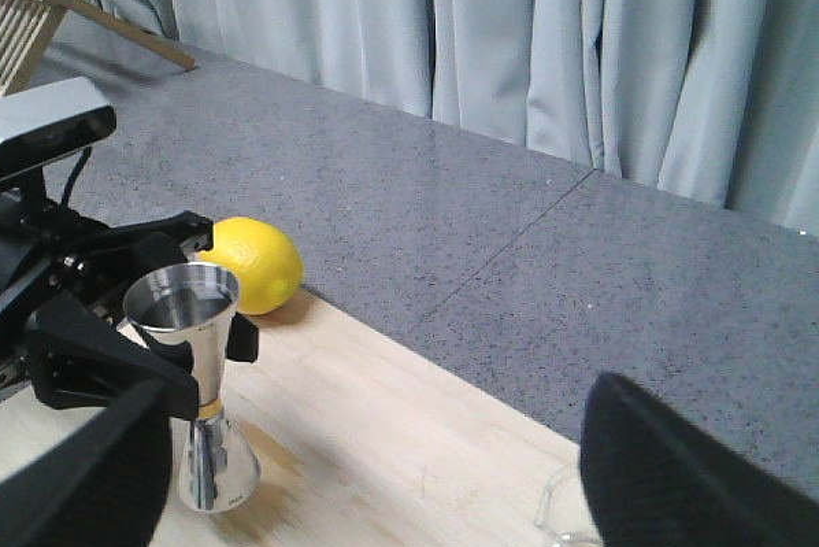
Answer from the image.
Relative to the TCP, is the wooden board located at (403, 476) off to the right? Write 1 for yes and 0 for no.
1
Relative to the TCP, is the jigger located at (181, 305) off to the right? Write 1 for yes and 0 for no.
0
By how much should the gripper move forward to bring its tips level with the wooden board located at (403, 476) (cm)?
20.6
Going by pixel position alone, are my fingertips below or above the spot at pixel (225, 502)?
above
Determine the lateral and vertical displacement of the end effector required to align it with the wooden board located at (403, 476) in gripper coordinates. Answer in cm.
1.2 right, then 18.2 down
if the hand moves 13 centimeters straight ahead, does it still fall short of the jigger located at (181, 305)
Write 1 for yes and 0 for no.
1
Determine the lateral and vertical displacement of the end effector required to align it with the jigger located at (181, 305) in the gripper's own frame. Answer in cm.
8.7 left, then 5.7 down
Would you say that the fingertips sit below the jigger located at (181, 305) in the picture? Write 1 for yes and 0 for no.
1
